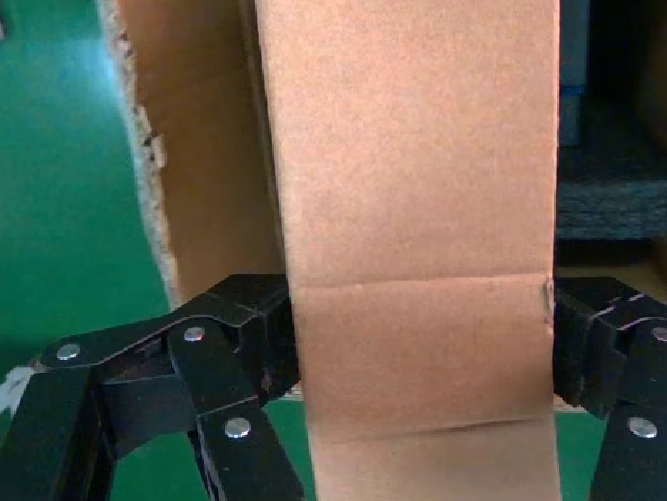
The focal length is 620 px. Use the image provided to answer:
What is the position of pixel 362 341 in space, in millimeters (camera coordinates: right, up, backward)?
(6, -19, -133)

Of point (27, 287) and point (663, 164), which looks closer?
point (663, 164)

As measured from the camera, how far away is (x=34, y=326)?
68.84 inches

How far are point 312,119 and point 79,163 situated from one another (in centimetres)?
147.3

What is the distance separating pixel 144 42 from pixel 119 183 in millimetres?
1254

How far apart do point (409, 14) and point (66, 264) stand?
1.66m

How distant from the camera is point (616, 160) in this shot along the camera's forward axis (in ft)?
1.34

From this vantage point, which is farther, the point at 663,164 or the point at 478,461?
the point at 663,164

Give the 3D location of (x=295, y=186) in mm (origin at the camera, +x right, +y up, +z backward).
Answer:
(-7, 13, -123)

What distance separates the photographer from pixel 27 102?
1.41 meters

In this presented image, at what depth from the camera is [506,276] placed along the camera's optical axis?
12.7cm

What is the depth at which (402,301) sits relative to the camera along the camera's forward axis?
0.425 feet

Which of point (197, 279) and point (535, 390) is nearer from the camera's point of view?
point (535, 390)

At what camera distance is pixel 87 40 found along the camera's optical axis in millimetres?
1306

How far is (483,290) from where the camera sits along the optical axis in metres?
0.13

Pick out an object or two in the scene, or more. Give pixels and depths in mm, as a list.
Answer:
- small box [418, 134]: 119 mm

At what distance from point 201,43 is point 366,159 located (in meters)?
0.24

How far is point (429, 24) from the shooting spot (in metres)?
0.11
